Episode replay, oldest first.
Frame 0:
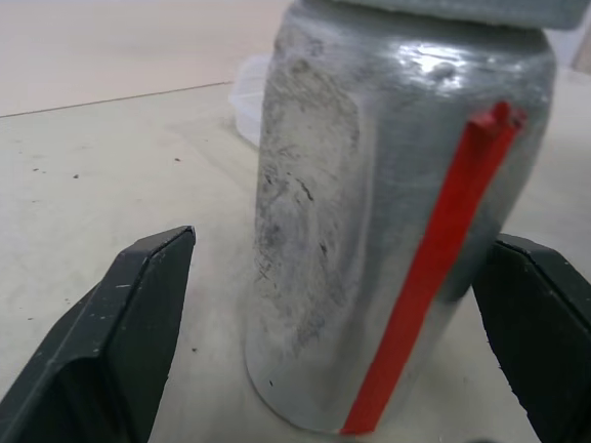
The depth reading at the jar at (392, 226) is 6.4 cm.
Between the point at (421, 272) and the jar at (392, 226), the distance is 1.1 cm.
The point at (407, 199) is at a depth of 6.2 cm.
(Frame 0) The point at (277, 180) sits 7.7 cm from the camera.
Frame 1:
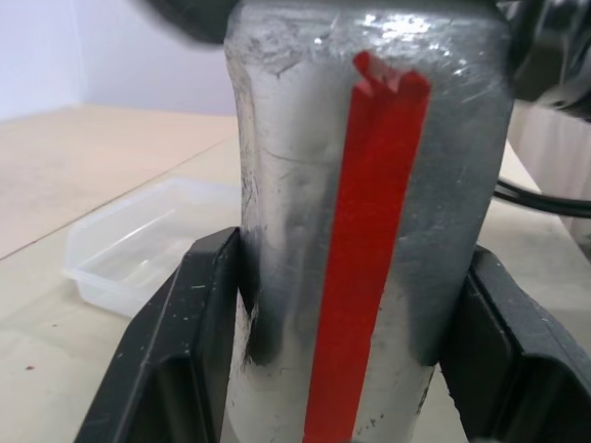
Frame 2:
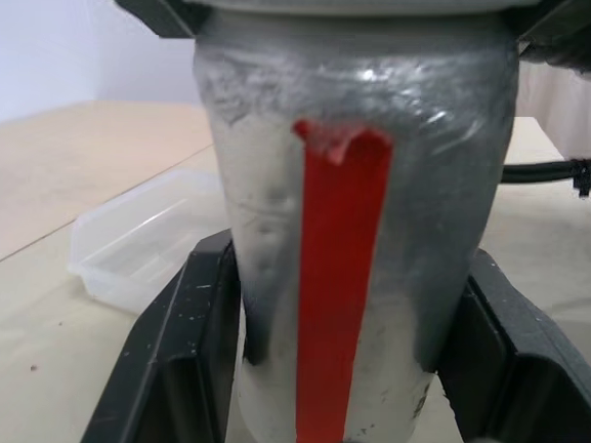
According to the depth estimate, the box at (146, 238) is 28.0 cm from the camera.
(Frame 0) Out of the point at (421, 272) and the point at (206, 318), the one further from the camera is the point at (206, 318).
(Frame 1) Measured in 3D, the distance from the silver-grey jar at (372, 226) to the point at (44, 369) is 19.2 cm.
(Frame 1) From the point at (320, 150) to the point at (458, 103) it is 2.1 cm.
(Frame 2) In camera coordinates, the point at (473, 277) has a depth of 7.3 cm.
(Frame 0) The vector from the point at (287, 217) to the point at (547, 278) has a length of 4.8 cm.
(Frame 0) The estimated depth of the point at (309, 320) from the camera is 8.2 cm.
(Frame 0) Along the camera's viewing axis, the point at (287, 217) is 7.7 cm out.
